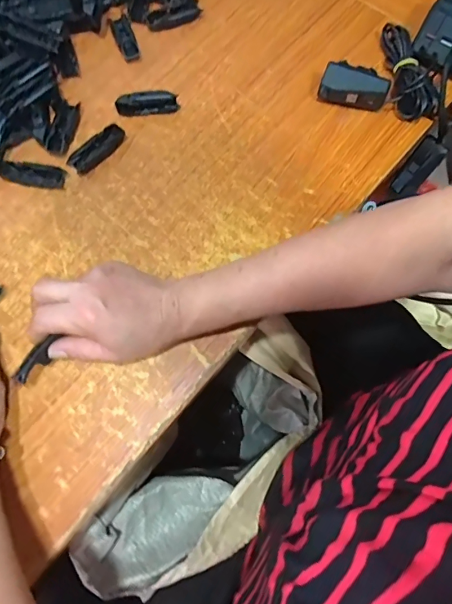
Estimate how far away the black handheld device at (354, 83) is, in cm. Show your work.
Edges: (321, 77), (387, 96)
Physical size ≈ 7.3 cm
Size in pixels = √((387 - 321)² + (96 - 77)²) = 69 px
Focal length ≈ 430 px
Depth = focal length · physical size / size in pixels = 430 · 7.3 / 69 = 45.5 cm
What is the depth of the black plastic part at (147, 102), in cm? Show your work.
Edges: (114, 105), (177, 101)
Physical size ≈ 6.7 cm
Size in pixels = √((177 - 114)² + (105 - 101)²) = 63 px
Depth = focal length · physical size / size in pixels = 430 · 6.7 / 63 = 45.7 cm
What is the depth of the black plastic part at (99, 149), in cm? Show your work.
Edges: (73, 168), (122, 129)
Physical size ≈ 6.5 cm
Size in pixels = √((122 - 73)² + (168 - 129)²) = 63 px
Depth = focal length · physical size / size in pixels = 430 · 6.5 / 63 = 44.4 cm
